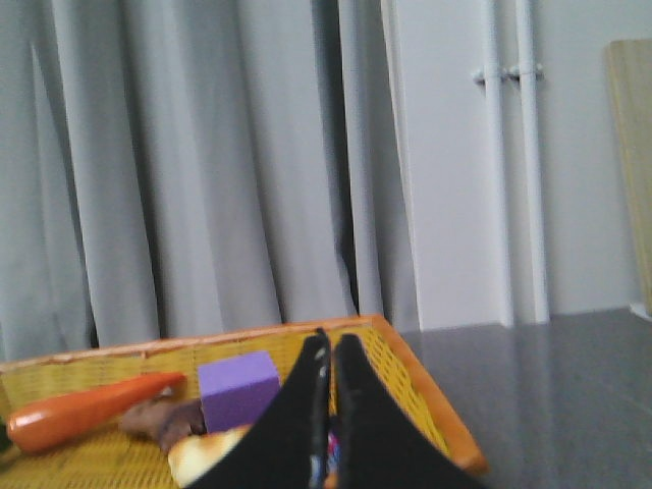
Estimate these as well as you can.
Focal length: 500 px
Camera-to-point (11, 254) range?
62.0cm or so.
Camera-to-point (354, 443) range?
7.2cm or so.
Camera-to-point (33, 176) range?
62.9cm or so.
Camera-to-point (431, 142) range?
66.6cm or so.
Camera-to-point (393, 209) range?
69.2cm or so.
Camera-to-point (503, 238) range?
67.3cm or so.
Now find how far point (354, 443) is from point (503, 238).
I'd say 64.4cm.
